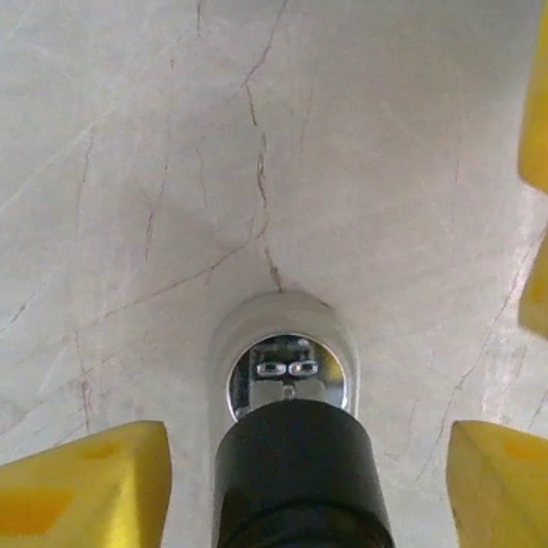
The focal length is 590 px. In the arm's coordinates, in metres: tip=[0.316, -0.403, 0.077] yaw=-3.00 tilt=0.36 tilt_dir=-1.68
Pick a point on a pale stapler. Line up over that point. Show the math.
Pale stapler: pixel (283, 371)
Where the gripper would land: (309, 452)
Error right in the picture ≈ -0.002 m
Error up in the picture ≈ -0.001 m
Picture right, in the arm's axes = (cos(yaw), sin(yaw)) = (cos(-3.00), sin(-3.00)) = (-0.990, -0.141)
Picture up, in the arm's axes = (-sin(yaw), cos(yaw)) = (0.141, -0.990)
Move = error right × picture right + error up × picture up = -0.002 × (-0.990, -0.141) + (-0.001) × (0.141, -0.990) = (0.002, 0.001) m
Target = tip + move = (0.316, -0.403) + (0.002, 0.001) = (0.318, -0.402) m
Distance to move = √(0.002² + 0.001²) = 0.002 m
Lined up already (within 0.02 m)? 0.002 < 0.02, so yes
